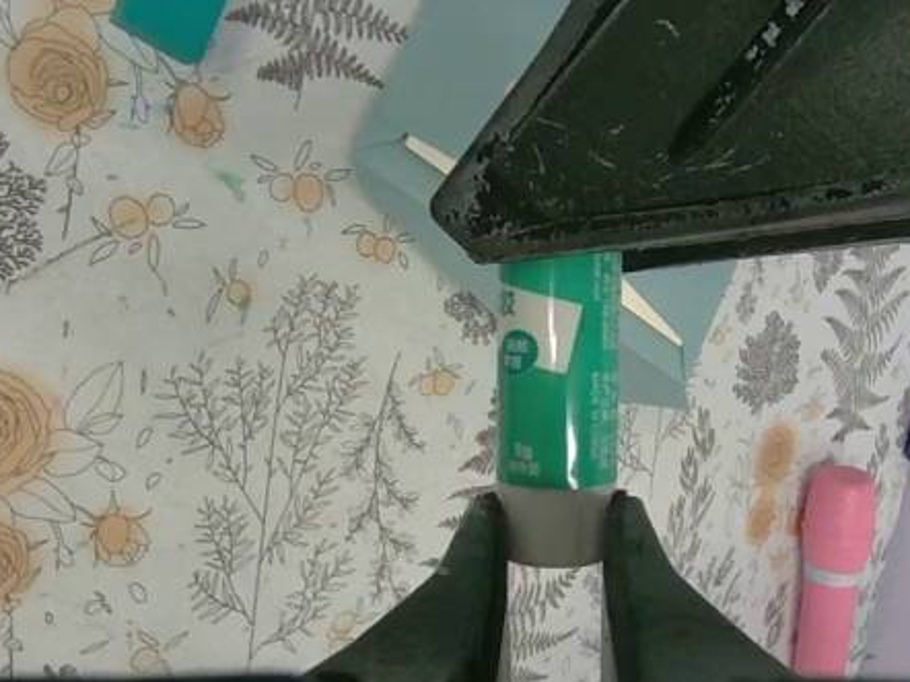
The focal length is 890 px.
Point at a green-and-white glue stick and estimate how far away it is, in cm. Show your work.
Position in the image: (556, 291)
Endpoints: (499, 410), (618, 410)
Apparent span = 618 - 499 = 119 px
Physical span ≈ 1.8 cm
Depth = focal length * physical span / apparent span = 890 * 1.8 / 119 = 13.5 cm
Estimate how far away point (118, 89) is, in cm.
26.7
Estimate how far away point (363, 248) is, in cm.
33.1
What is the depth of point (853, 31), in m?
0.110
